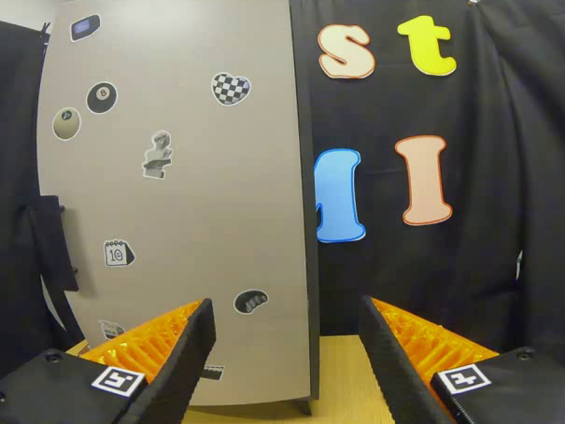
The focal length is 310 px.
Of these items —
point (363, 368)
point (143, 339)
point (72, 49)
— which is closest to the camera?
point (143, 339)

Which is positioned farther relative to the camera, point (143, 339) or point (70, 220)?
point (70, 220)

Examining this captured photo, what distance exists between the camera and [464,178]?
32.53 inches

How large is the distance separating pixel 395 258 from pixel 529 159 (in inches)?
21.49

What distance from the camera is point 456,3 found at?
0.748 meters

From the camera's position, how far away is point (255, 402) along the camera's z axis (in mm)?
469

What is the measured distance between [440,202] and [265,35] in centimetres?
76.4

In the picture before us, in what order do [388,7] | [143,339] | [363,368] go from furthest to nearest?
[388,7]
[363,368]
[143,339]

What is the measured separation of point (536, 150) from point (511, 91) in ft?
0.810

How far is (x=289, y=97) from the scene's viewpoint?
361 mm

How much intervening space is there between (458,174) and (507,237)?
287 mm

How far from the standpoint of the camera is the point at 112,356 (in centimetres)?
8.8

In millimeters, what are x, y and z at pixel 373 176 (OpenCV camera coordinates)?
(271, -115, 861)

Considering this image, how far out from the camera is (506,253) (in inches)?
29.10

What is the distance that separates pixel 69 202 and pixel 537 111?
3.677 ft

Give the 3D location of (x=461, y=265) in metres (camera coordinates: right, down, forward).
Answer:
(0.589, 0.218, 0.854)

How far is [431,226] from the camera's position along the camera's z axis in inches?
33.76

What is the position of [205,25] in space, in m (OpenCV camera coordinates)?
(-0.108, -0.287, 0.327)

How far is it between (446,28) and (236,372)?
1.296 m

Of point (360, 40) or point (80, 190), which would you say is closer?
point (80, 190)

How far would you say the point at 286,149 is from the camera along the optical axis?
1.234ft

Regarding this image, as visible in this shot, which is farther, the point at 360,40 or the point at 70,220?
the point at 360,40

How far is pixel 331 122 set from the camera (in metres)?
0.855
